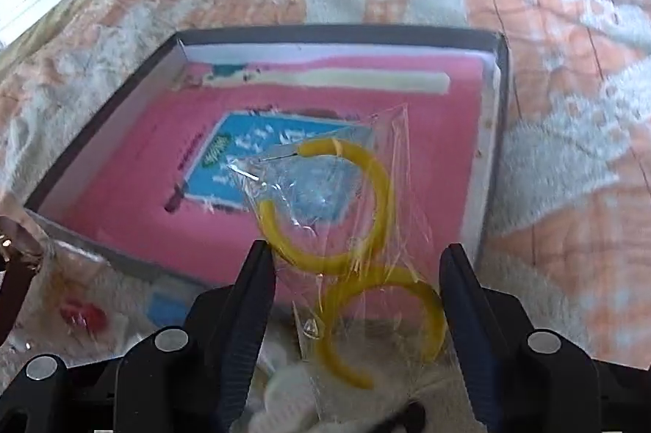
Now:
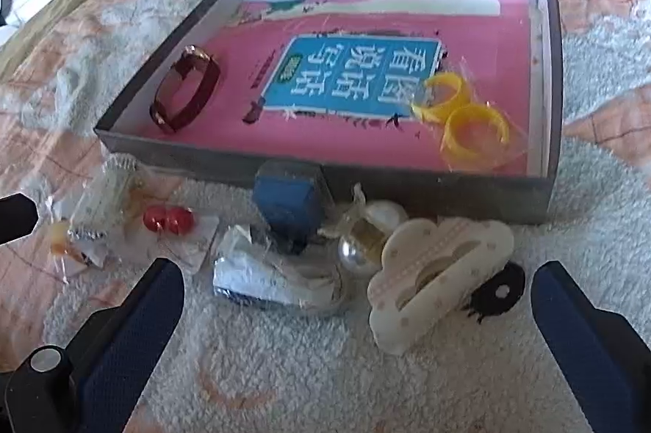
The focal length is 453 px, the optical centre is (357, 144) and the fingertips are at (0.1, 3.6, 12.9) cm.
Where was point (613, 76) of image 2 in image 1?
[566, 177]
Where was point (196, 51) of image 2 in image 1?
[133, 118]
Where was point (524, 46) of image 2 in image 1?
[470, 135]
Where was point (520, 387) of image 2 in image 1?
out of view
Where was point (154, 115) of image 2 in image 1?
[81, 194]
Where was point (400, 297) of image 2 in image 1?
out of view
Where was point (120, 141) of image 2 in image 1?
[42, 224]
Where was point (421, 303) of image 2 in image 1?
out of view
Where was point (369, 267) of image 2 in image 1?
[253, 403]
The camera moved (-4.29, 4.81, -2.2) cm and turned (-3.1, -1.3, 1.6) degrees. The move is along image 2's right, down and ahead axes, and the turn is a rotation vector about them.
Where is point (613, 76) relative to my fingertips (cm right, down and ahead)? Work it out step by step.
In image 1: (566, 177)
Lens distortion: too large to triangulate
Depth ~ 26.6 cm
Right of the camera ~ 17.2 cm
Down from the camera ~ -4.6 cm
Offset = (right, down, depth) - fingertips = (17.2, -4.6, 26.6) - (0.1, 3.6, 12.9) = (17.1, -8.2, 13.7) cm
Between the fingers? no
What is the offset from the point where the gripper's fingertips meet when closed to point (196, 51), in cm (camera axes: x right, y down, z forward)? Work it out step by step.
In image 1: (133, 118)
Lens distortion: too large to triangulate
Depth ~ 33.6 cm
Right of the camera ~ -12.7 cm
Down from the camera ~ -7.4 cm
Offset = (right, down, depth) - fingertips = (-12.7, -7.4, 33.6) - (0.1, 3.6, 12.9) = (-12.8, -11.0, 20.7) cm
Between the fingers? no
